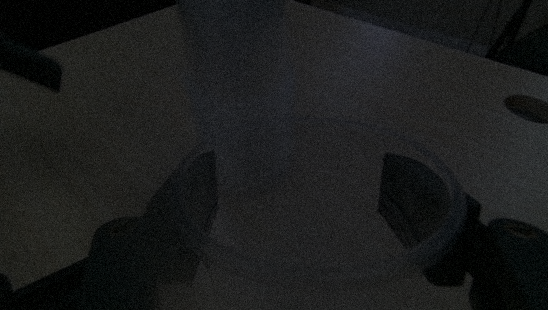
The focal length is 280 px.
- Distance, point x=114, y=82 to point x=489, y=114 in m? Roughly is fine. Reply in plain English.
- Roughly 0.43 m in a straight line.
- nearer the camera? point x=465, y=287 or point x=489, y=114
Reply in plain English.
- Point x=465, y=287 is closest.
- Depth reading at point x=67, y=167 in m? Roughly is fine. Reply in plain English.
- Its depth is about 0.25 m.
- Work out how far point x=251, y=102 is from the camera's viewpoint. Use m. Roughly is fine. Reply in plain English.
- It's about 0.16 m away.
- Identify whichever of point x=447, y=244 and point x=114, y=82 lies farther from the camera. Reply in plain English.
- Point x=114, y=82 is the more distant one.
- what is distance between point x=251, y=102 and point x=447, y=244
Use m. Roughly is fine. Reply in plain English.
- About 0.12 m apart.
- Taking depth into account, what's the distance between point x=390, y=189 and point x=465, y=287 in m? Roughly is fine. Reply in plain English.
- ~0.12 m
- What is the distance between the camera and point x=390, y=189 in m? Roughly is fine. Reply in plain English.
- It's roughly 0.11 m from the lens.
